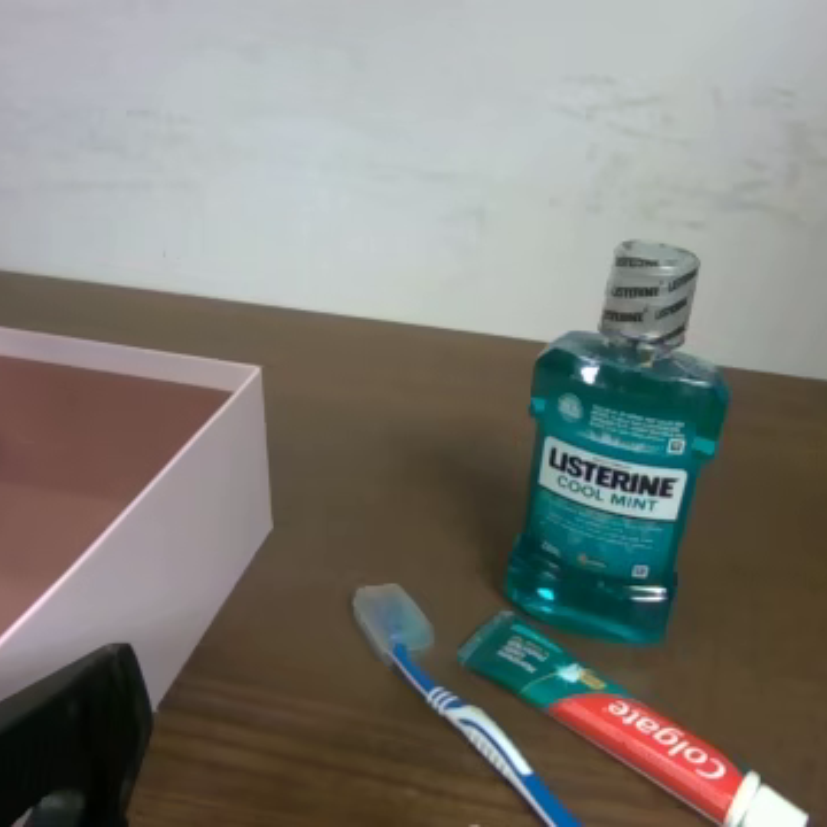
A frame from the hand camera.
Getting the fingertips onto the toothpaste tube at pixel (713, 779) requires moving 7.2 centimeters to the right, 15.3 centimeters down and 11.0 centimeters forward.
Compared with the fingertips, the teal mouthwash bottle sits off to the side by 4.4 centimeters to the right.
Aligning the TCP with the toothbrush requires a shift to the left.
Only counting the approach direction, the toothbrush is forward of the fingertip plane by 19.0 centimeters.
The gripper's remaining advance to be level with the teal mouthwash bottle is 18.3 centimeters.
